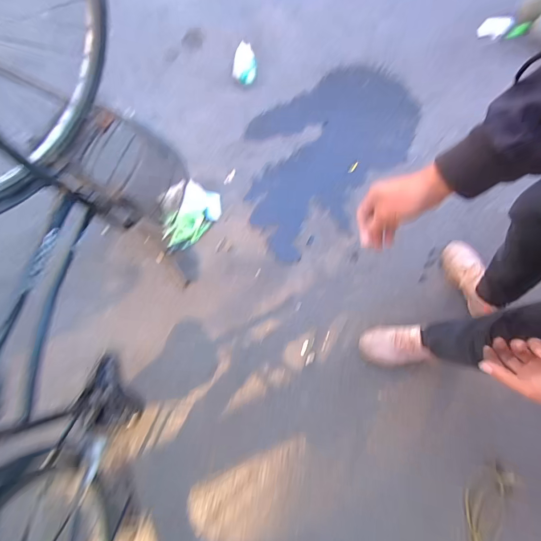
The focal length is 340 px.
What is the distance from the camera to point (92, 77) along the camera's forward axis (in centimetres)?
69.6

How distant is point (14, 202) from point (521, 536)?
1.611 metres

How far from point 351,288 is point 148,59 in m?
1.204

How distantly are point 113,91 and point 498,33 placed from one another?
1.560 metres

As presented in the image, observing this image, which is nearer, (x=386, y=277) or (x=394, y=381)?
(x=394, y=381)

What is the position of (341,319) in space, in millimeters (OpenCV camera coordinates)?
(241, 166, 1140)

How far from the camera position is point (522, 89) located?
362 mm

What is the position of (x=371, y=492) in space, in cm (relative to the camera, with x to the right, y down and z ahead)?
(30.6, 66.9, 101.4)

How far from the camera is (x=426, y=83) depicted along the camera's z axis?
1.335m

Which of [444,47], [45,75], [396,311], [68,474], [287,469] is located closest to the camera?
[45,75]

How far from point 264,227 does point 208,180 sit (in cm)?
27.2

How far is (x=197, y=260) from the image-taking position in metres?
1.168

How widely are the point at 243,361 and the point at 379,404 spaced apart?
1.483 feet

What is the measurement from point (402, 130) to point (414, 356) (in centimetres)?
82.3

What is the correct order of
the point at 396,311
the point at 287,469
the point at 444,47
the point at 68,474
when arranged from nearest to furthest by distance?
the point at 68,474, the point at 287,469, the point at 396,311, the point at 444,47

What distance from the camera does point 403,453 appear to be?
3.369 feet

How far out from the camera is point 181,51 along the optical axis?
1.407 meters

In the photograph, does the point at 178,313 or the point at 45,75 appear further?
the point at 178,313

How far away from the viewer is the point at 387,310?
114.7cm

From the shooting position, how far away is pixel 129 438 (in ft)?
3.202

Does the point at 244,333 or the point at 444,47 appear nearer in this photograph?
the point at 244,333

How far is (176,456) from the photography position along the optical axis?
1.010 m

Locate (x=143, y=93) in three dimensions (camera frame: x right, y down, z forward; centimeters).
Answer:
(-50.3, -70.0, 132.8)
